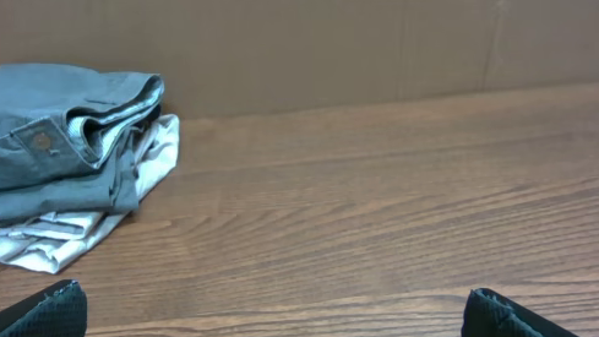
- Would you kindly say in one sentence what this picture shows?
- It shows dark and white folded fabric at the left of an otherwise clear wood-grain surface, with black gripper tips at the bottom edges and a brown backdrop behind.
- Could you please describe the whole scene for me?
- A wood-grain surface fills most of the view, with a plain brown upright backdrop behind it. On the left is a bundle of dark blue-grey fabric resting on some white fabric. Two black gripper tips show at the lower left and lower right edges, and the middle of the surface is empty.
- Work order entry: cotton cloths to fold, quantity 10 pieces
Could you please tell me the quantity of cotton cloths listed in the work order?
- 10 pieces
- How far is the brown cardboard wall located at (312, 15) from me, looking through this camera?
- 54.5cm
